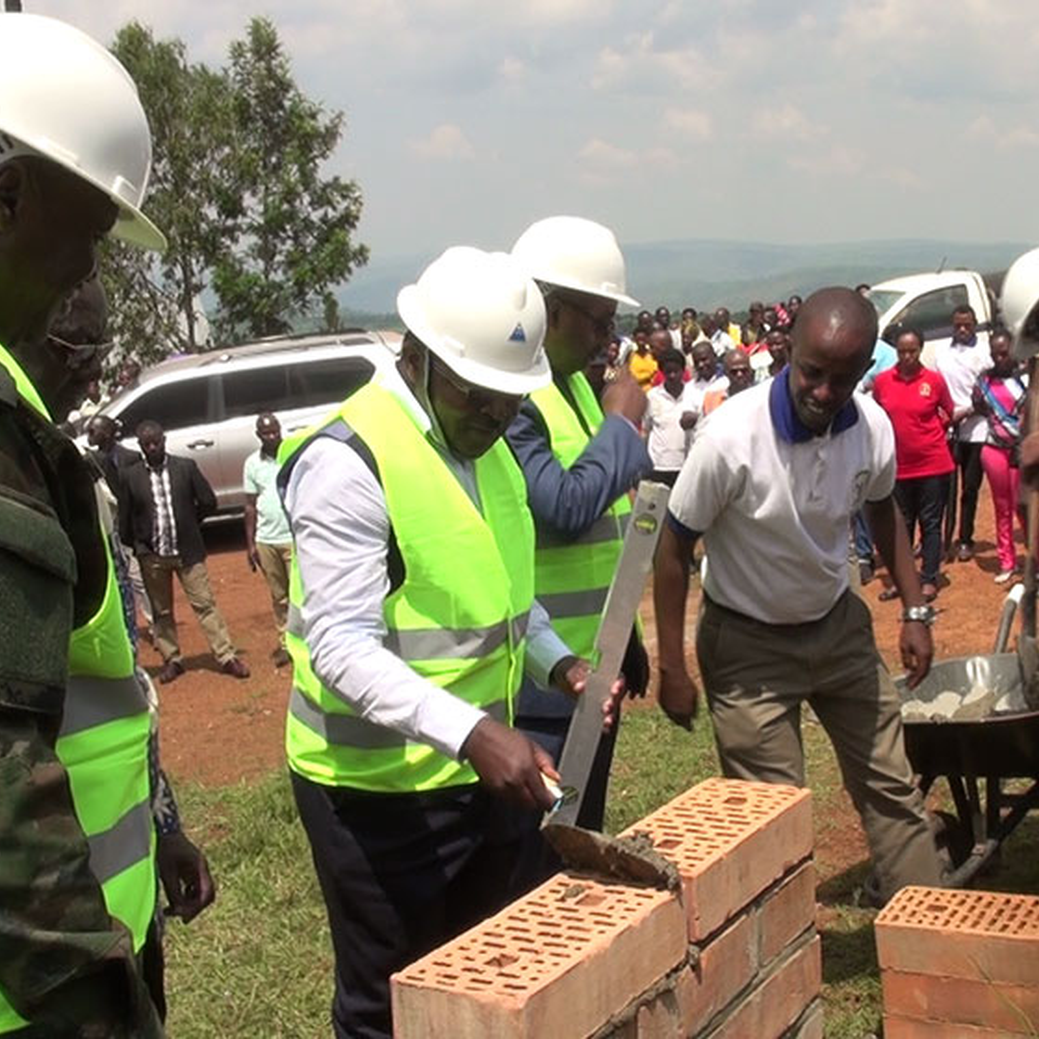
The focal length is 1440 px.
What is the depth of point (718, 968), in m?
2.816
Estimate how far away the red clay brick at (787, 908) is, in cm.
312.9
